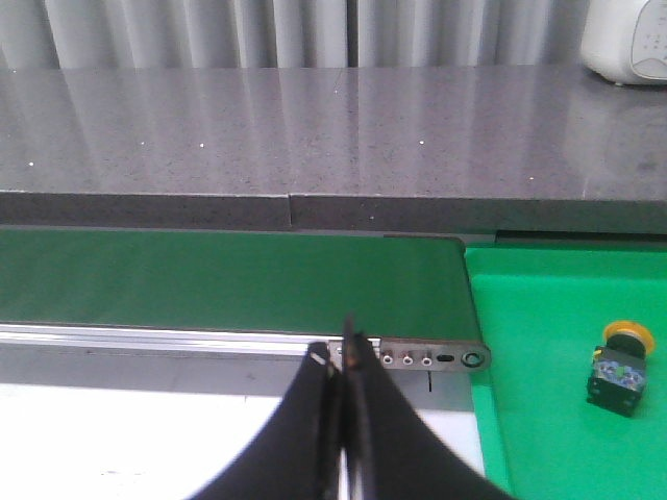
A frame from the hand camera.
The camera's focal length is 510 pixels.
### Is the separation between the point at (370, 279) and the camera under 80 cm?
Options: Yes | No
Yes

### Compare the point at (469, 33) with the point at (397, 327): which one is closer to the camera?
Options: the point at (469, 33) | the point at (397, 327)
the point at (397, 327)

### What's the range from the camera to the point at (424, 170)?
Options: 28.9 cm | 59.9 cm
59.9 cm

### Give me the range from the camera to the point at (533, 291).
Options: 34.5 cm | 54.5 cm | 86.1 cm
54.5 cm

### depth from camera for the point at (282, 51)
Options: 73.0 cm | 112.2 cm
112.2 cm

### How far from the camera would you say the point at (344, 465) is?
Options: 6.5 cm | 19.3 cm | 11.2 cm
11.2 cm

